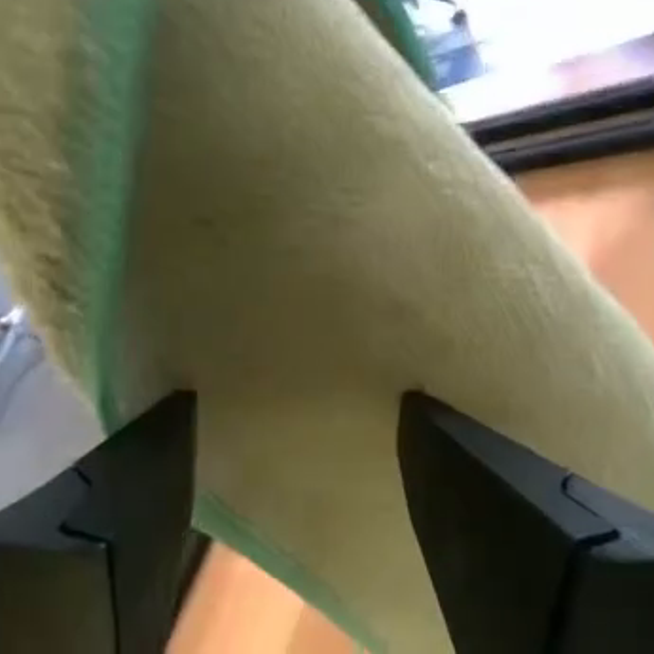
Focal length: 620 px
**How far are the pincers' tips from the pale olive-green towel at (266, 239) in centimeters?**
3.4

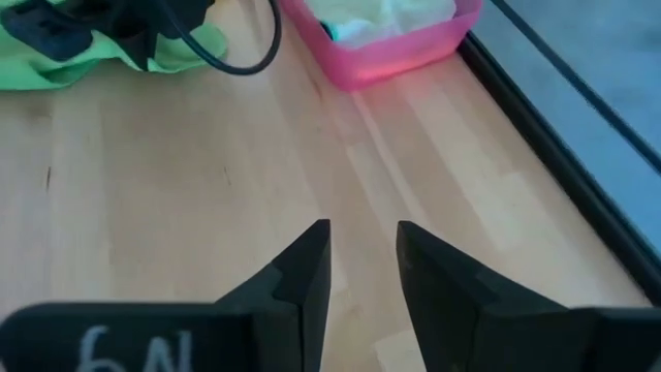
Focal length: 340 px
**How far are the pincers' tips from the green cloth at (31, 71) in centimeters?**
44.3

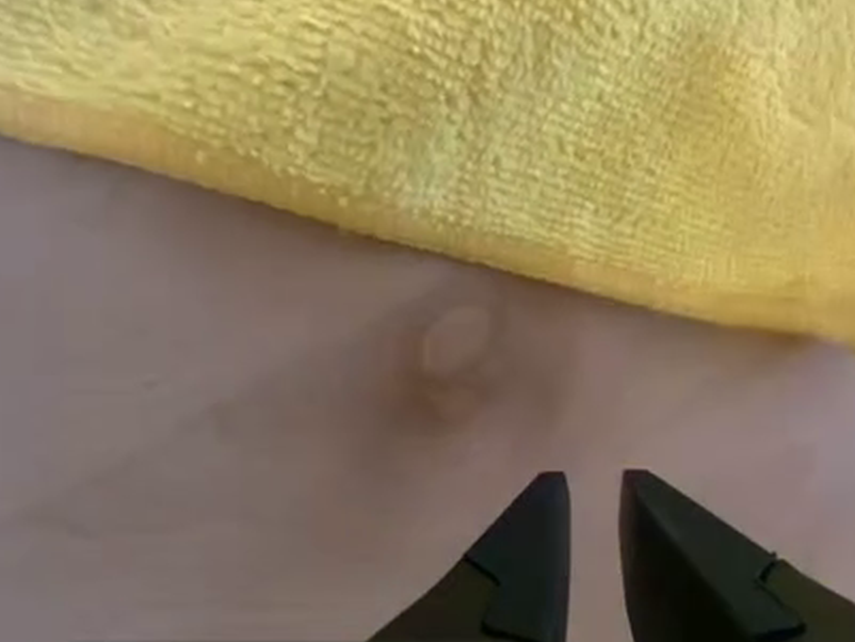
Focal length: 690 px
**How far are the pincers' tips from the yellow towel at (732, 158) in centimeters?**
7.6

